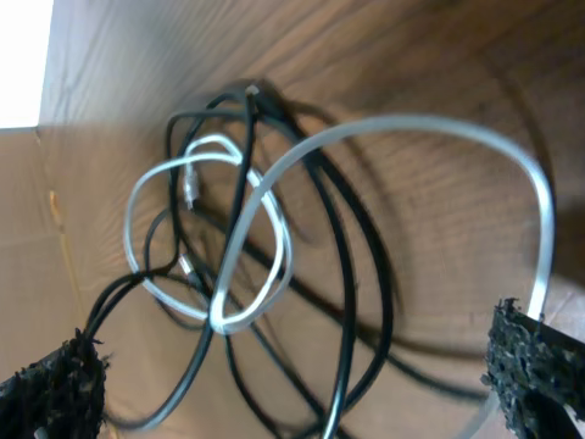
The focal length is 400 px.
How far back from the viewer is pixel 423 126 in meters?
0.131

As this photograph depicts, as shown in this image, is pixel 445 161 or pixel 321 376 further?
pixel 321 376

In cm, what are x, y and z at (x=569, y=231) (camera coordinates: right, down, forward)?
(7.3, 0.3, 10.5)

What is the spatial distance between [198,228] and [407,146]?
0.178 metres

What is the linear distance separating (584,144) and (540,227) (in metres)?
0.024

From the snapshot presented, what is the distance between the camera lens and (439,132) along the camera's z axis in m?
0.128

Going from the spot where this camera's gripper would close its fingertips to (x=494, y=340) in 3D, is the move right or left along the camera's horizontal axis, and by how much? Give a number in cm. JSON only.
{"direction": "right", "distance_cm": 4.9}

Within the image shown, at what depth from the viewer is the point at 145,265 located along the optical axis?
0.380 meters

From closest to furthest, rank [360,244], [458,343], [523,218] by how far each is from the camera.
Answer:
[523,218] → [458,343] → [360,244]

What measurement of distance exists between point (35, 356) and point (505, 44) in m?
0.815

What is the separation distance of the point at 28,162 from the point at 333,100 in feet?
2.571

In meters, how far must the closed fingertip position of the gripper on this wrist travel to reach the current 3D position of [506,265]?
0.075

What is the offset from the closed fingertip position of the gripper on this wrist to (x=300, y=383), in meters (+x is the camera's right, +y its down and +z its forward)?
(0.007, 0.055, 0.121)

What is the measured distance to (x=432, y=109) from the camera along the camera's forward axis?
12.8 cm

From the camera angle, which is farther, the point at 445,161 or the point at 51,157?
the point at 51,157

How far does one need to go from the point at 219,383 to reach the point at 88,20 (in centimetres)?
36.1

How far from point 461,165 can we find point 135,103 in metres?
0.283

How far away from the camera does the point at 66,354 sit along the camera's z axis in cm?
8.3

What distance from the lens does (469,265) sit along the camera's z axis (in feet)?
0.423

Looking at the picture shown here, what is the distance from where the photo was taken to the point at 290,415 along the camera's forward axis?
0.231 meters

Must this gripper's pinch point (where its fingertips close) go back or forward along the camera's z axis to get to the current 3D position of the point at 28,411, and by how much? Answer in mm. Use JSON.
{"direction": "back", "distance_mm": 24}

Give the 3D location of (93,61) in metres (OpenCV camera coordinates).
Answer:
(-0.204, -0.161, 0.394)

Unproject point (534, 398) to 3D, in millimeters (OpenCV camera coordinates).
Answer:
(43, 32, 72)

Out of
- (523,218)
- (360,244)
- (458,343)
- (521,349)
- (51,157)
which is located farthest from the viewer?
(51,157)

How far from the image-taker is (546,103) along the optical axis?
4.08 inches

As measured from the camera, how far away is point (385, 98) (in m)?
0.140

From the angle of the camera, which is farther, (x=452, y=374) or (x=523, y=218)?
(x=452, y=374)
